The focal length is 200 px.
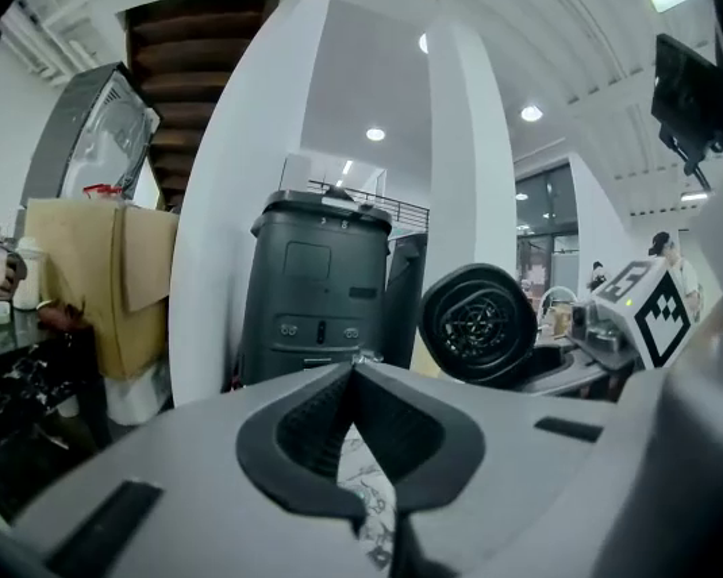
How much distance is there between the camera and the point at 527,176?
4.339 metres

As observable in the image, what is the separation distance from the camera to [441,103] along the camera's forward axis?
24.60 inches

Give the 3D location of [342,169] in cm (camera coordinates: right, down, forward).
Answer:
(-56.2, -368.0, 561.4)

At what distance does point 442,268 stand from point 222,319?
89.9 cm

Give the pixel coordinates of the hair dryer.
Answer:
(475, 327)

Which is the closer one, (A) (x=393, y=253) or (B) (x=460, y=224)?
(B) (x=460, y=224)

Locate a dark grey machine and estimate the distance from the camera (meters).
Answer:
[318, 289], 0.708 meters

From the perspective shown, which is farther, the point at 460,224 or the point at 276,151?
the point at 276,151

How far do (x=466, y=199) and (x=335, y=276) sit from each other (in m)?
0.501

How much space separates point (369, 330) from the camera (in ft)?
2.640

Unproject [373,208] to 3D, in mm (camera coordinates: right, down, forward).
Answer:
(45, -288, 695)

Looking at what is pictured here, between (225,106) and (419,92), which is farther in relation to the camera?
(419,92)

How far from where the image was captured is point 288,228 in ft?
2.158

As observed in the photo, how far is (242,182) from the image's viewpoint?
2.422ft

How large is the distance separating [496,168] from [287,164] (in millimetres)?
1836

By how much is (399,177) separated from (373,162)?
41.74 inches

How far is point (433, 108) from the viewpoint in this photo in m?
0.683

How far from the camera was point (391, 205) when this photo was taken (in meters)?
6.343

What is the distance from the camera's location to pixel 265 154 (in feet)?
3.227
